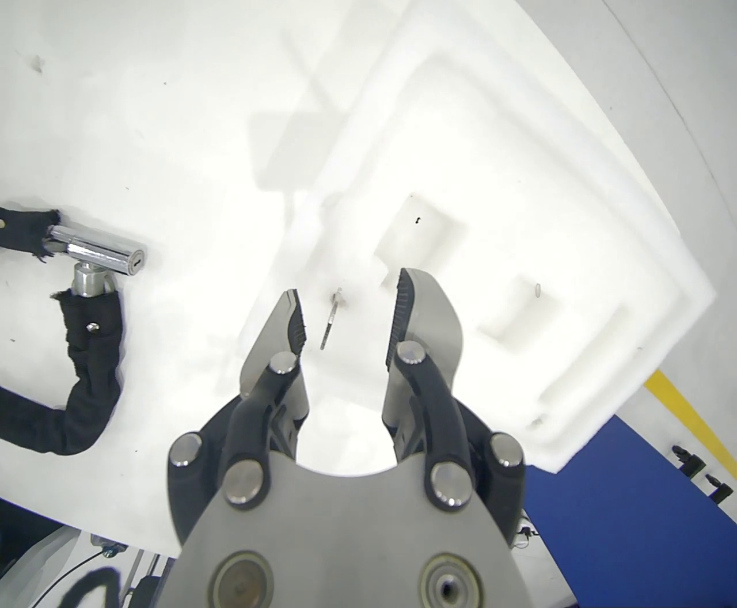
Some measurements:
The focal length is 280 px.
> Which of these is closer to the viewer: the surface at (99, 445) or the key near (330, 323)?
the key near (330, 323)
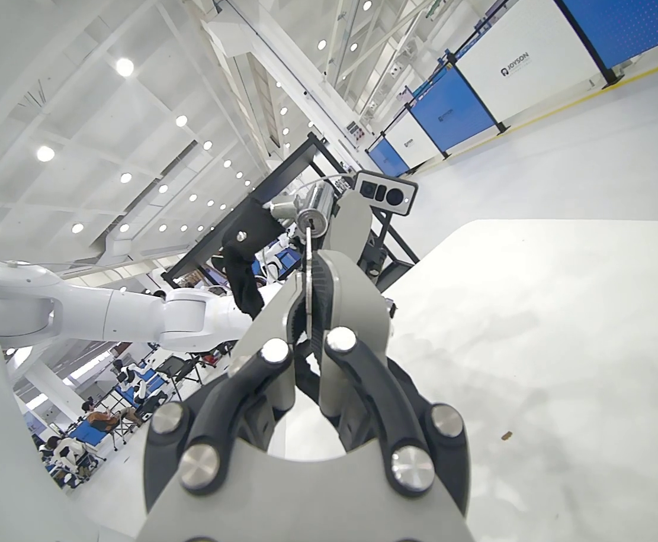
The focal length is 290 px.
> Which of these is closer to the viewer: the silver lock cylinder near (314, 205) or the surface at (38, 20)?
the silver lock cylinder near (314, 205)
